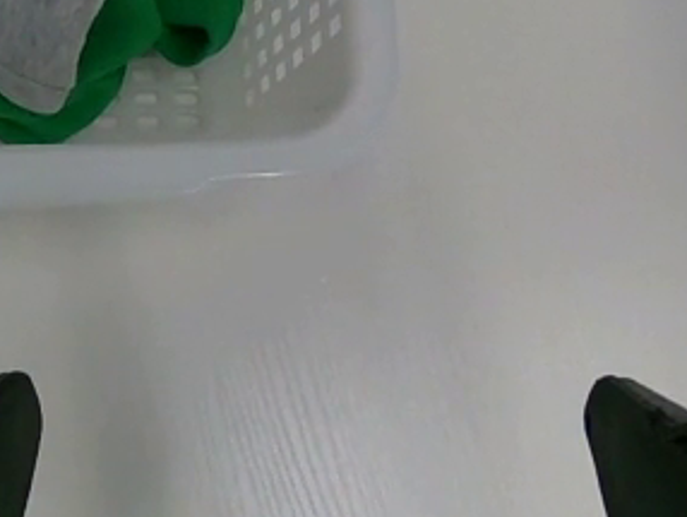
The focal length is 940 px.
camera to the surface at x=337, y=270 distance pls 0.381 m
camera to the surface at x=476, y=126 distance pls 0.408 m
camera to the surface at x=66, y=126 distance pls 0.344 m
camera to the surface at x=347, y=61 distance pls 0.290 m
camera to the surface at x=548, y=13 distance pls 0.428 m
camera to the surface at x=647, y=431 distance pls 0.126 m
